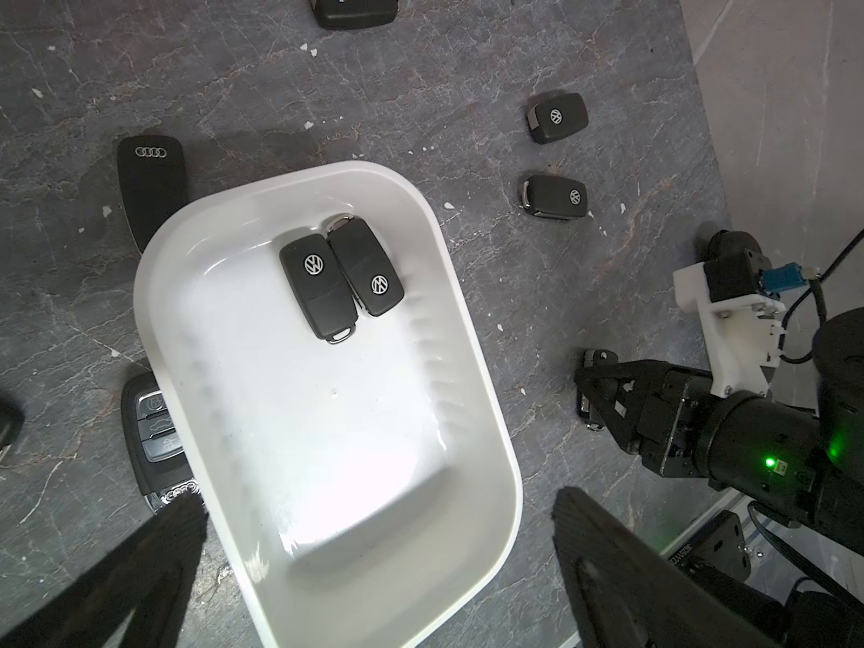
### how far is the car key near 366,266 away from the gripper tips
17.2 cm

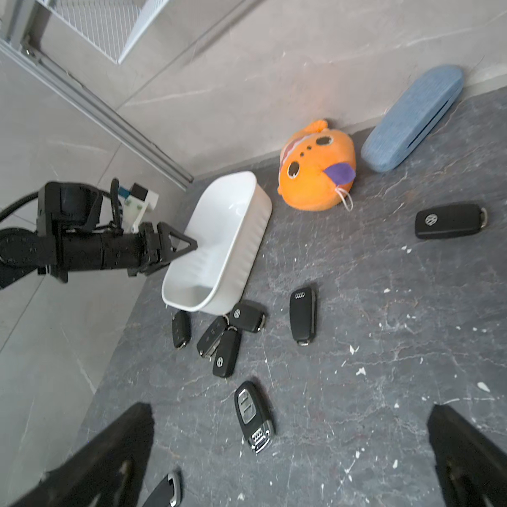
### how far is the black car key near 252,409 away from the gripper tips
29.4 cm

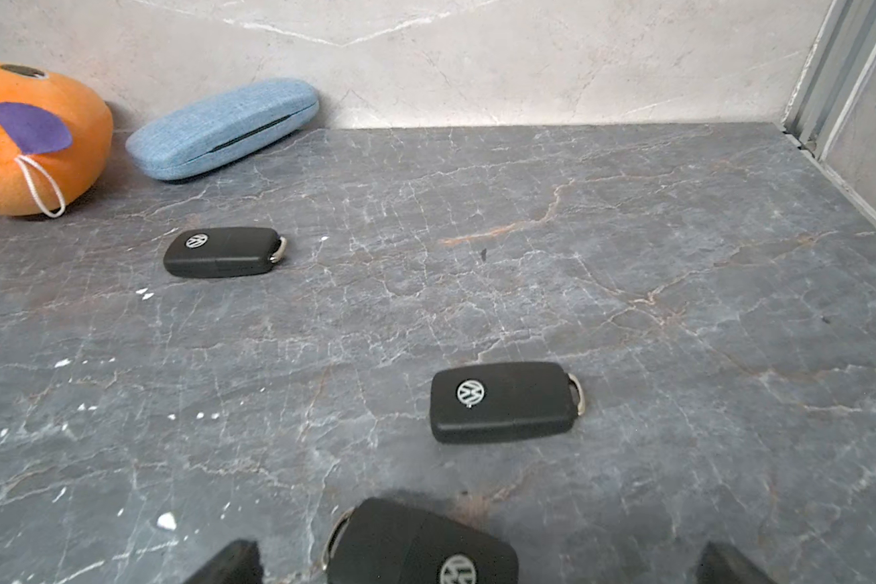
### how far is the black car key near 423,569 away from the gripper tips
7.1 cm

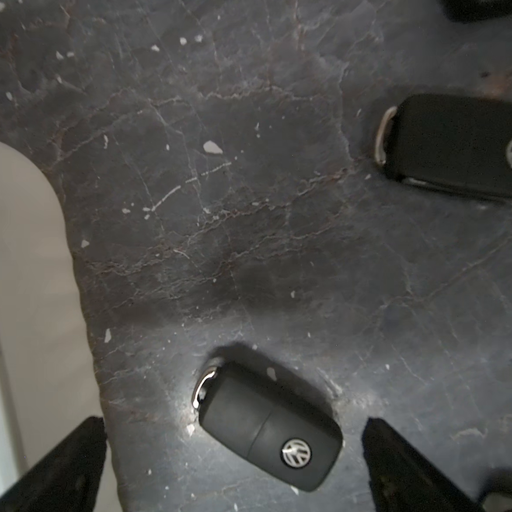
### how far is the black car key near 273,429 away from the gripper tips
4.4 cm

